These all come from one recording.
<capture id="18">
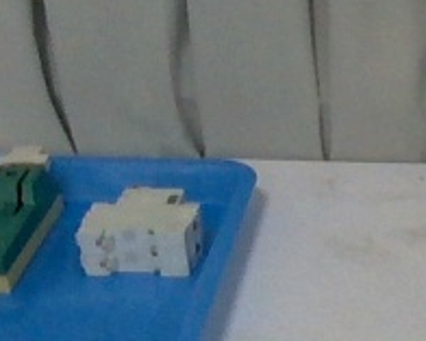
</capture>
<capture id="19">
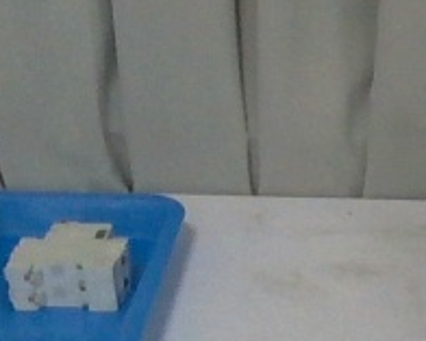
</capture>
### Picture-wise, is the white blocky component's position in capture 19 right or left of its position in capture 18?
left

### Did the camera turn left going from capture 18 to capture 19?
no

